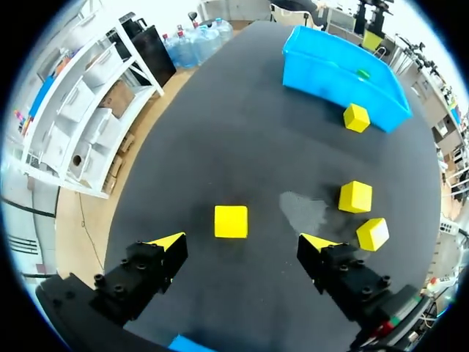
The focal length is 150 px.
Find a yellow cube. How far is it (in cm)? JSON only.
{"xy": [230, 222], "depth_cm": 14.2}
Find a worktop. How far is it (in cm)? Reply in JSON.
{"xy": [219, 133], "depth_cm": 20.3}
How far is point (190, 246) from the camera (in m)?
0.167
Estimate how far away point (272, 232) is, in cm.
16.4
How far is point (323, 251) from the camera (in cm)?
7.4
